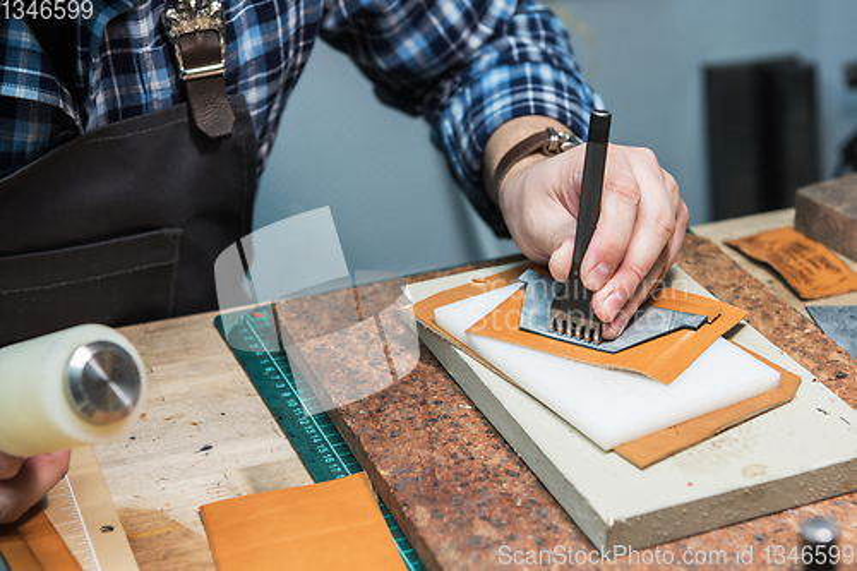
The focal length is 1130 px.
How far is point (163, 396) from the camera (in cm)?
64.4
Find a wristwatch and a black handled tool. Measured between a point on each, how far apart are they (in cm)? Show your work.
Wristwatch: pixel (532, 146), depth: about 72.9 cm
Black handled tool: pixel (588, 213), depth: about 60.4 cm
Gap in the image plane: about 5.4 cm
Depth gap = 72.9 - 60.4 = 12.5 cm
Total distance = sqrt(gap in the image plane^2 + depth gap^2) = sqrt(5.4^2 + 12.5^2) = 13.6 cm
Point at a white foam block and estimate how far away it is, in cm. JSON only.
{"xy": [607, 388], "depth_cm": 56.4}
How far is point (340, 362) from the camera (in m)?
0.65
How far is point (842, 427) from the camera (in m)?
0.55
